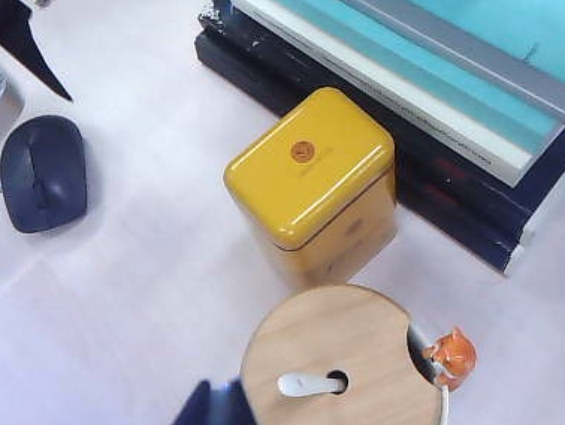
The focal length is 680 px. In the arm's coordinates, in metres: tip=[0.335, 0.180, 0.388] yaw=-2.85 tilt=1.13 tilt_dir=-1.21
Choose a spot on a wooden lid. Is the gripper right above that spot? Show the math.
Wooden lid: at (340, 401)
Where the gripper would land: below the image
Offset right in the image ≈ -0.002 m
Offset up in the image ≈ 0.053 m
Image right, in the arm's axes = (cos(yaw), sin(yaw)) = (cos(-2.85), sin(-2.85)) = (-0.958, -0.287)
Image up, in the arm's axes = (-sin(yaw), cos(yaw)) = (0.287, -0.958)
Move = offset right × image right + offset up × image up = -0.002 × (-0.958, -0.287) + 0.053 × (0.287, -0.958) = (0.017, -0.050) m
New position = tip + move = (0.335, 0.180) + (0.017, -0.050) = (0.352, 0.130) m
Length of the move = √(0.017² + (-0.050)²) = 0.053 m
Lined up (within 0.02 m)? 0.053 ≥ 0.02, so no
